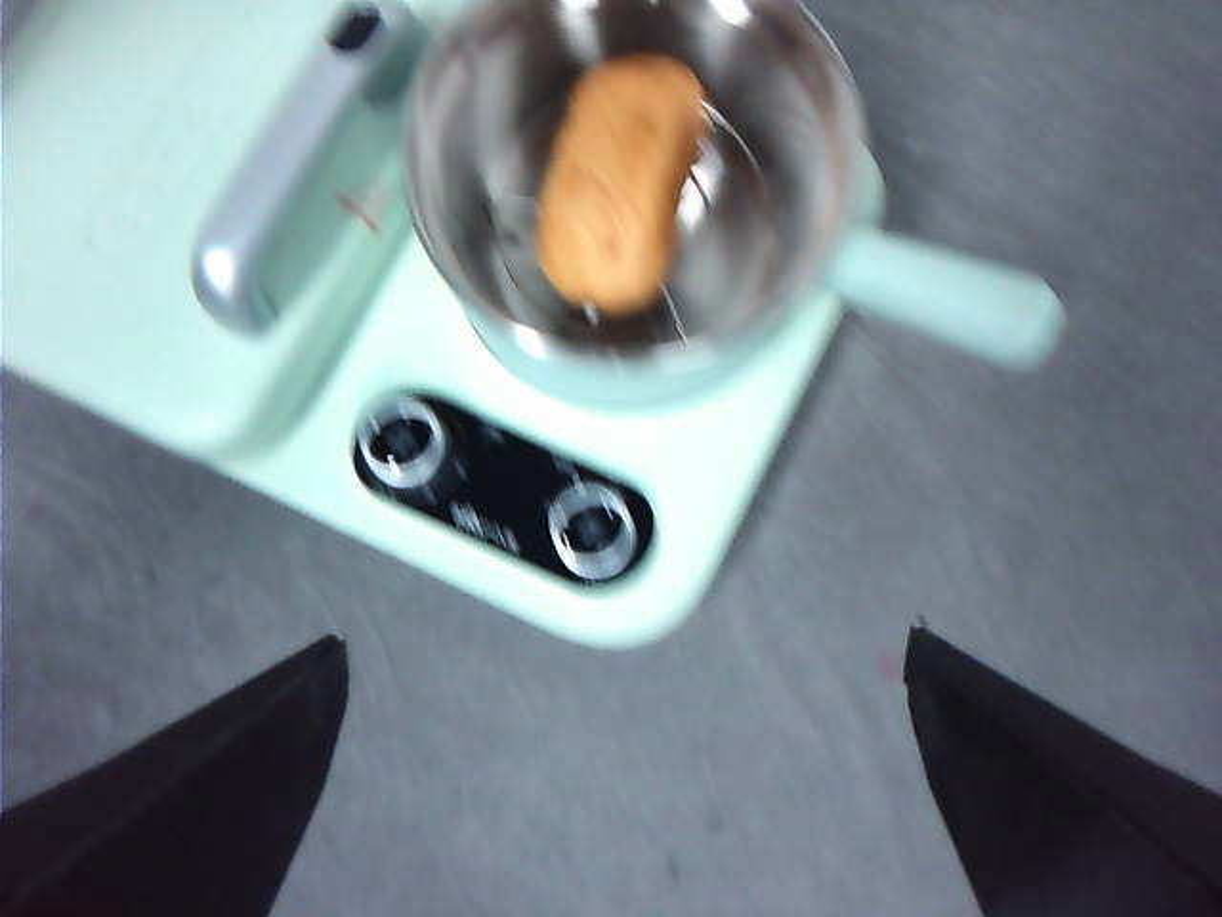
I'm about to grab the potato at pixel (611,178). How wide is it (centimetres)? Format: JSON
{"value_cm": 4.6}

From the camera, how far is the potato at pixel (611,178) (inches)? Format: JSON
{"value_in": 11.3}

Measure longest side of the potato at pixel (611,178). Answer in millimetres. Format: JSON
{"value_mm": 90}

